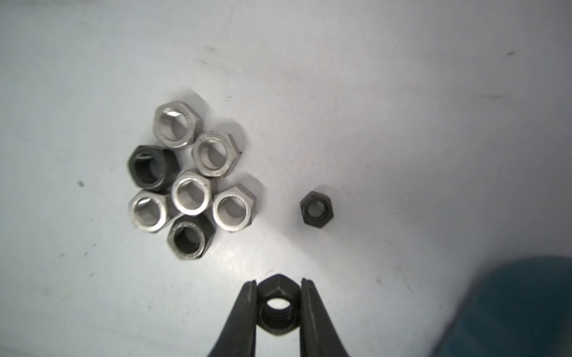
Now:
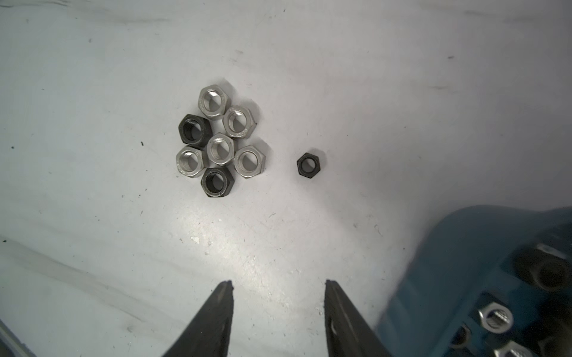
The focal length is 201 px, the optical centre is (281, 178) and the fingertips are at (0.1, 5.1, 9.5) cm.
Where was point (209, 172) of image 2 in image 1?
[178, 226]
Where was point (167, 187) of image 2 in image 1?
[123, 241]
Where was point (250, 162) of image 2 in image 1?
[236, 205]
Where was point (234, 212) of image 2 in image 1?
[217, 270]
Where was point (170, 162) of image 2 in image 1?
[123, 208]
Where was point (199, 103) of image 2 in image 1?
[154, 130]
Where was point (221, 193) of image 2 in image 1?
[197, 254]
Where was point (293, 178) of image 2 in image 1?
[295, 224]
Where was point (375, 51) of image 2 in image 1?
[402, 45]
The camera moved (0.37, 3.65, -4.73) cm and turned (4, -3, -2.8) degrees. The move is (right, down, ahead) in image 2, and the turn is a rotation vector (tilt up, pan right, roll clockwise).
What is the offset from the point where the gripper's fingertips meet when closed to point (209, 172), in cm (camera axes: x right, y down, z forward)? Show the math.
Match in image 1: (178, 226)
Lens distortion: small
With the camera's turn undone = (178, 226) rotated by (-4, 3, 2.8) degrees = (187, 235)
Disparity in y = 235 - 172 = 63 px
Pixels from centre = 235 - 178 = 57 px
Depth = (focal length * move down - pixels from centre * move ahead) / disparity = (201 * 3.65 - 57 * (-4.73)) / 63 = (733.65 - (-269.61)) / 63 = 1003.26 / 63 = 15.9 cm
Right of the camera = (x - centre x) * depth / focal length = (209 - 281) * 15.9 / 201 = -5.7 cm
Down from the camera = (y - centre y) * depth / focal length = (172 - 178) * 15.9 / 201 = -0.5 cm
From the fingertips = (right, down, depth) - fingertips = (-5.7, -0.5, 15.9) - (0.1, 5.1, 9.5) = (-5.8, -5.6, 6.4) cm
Between the fingers? no
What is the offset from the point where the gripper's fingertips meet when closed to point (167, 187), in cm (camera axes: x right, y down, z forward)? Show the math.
Match in image 1: (123, 241)
Lens distortion: small
With the camera's turn undone = (123, 241) rotated by (-4, 3, 2.8) degrees = (133, 246)
Disparity in y = 246 - 187 = 59 px
Pixels from centre = 246 - 178 = 68 px
Depth = (focal length * move down - pixels from centre * move ahead) / disparity = (201 * 3.65 - 68 * (-4.73)) / 59 = (733.65 - (-321.64)) / 59 = 1055.29 / 59 = 17.9 cm
Right of the camera = (x - centre x) * depth / focal length = (167 - 281) * 17.9 / 201 = -10.2 cm
Down from the camera = (y - centre y) * depth / focal length = (187 - 178) * 17.9 / 201 = 0.8 cm
From the fingertips = (right, down, depth) - fingertips = (-10.2, 0.8, 17.9) - (0.1, 5.1, 9.5) = (-10.3, -4.3, 8.4) cm
Between the fingers? no
